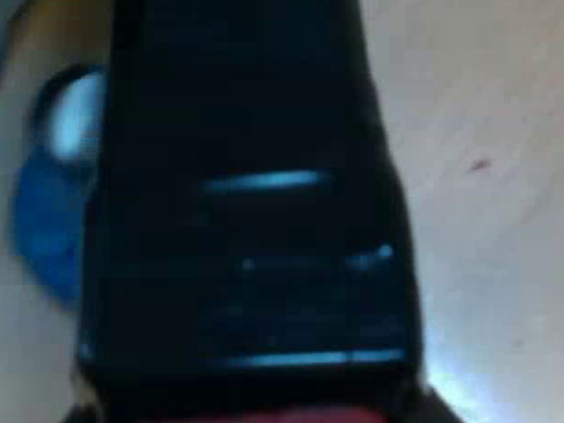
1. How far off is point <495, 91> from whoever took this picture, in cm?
roughly 29.5 cm
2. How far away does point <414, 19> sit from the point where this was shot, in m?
roughly 0.300 m
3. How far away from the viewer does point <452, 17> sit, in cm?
roughly 30.0 cm
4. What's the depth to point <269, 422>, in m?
roughly 0.083 m
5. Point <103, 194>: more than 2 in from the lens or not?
yes
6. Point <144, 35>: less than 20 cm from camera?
yes
